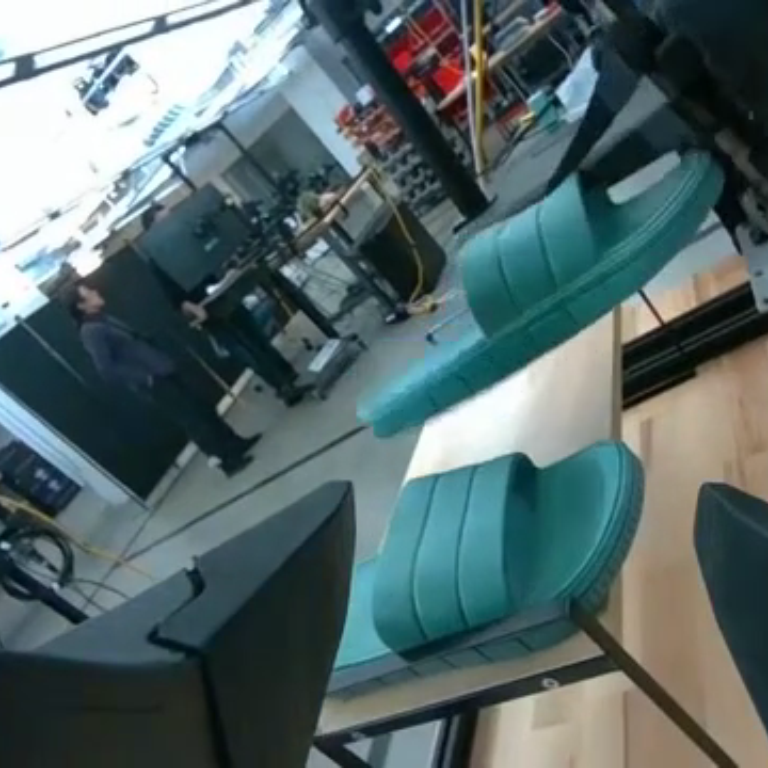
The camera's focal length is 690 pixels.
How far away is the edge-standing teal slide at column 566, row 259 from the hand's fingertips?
23.5 cm
